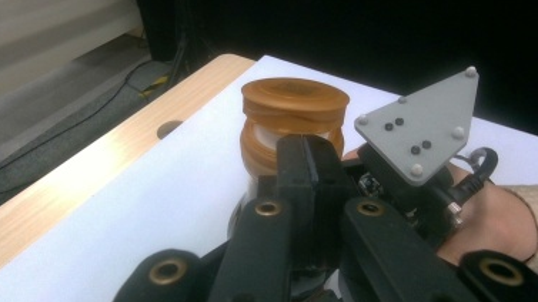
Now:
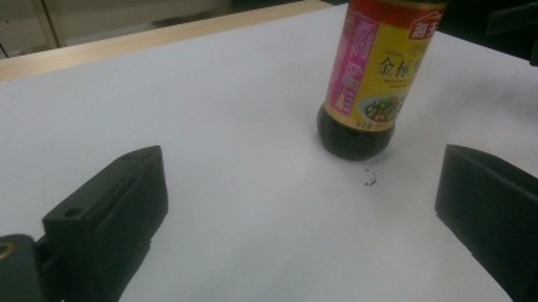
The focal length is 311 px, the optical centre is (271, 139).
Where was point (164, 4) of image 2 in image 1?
[68, 44]
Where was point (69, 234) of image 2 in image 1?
on the gripper
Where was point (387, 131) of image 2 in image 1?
out of view
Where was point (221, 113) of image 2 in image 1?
out of view
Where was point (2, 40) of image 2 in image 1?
out of view
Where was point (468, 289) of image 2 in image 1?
out of view
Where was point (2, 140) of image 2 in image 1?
out of view
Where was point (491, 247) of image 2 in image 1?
on the gripper
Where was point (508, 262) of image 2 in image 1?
on the gripper
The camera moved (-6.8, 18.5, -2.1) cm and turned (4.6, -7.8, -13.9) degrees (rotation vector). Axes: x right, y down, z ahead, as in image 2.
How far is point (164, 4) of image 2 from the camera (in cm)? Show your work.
Same point in image 1: (68, 44)
Lens distortion: small
With the camera's turn undone = (68, 44) rotated by (-4.6, 7.8, 13.9) degrees = (150, 39)
Shift in y = 39 - 4 = 35 px
Pixels from centre = 39 - 139 = -100 px
Depth = (focal length × move down - pixels from centre × move ahead) / shift = (311 × 18.5 - (-100) × (-2.1)) / 35 = (5753.5 - 210) / 35 = 5543.5 / 35 = 158.4 cm
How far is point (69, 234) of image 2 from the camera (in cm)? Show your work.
Same point in image 1: it moves with the camera, so can't triangulate
Depth ≈ 5.8 cm
